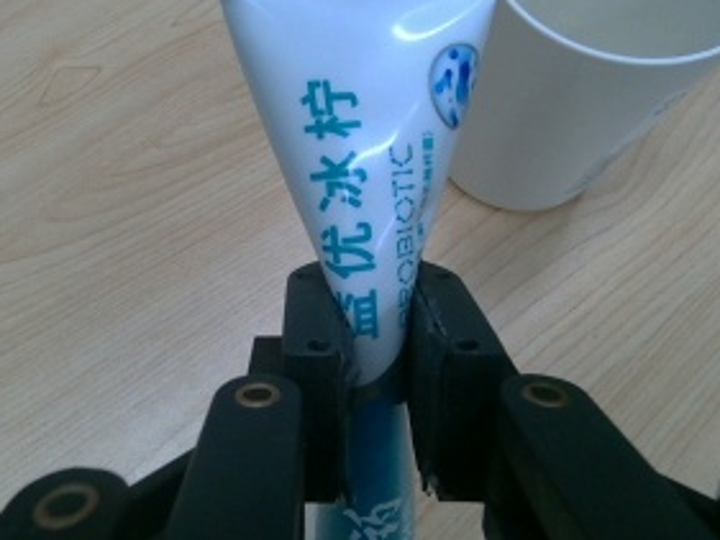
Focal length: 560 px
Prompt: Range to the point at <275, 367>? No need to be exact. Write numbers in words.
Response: Eight centimetres

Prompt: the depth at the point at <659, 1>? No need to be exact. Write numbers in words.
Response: Nineteen centimetres

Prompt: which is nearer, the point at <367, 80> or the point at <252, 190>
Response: The point at <367, 80>

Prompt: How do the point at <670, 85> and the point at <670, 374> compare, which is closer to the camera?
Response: The point at <670, 85>

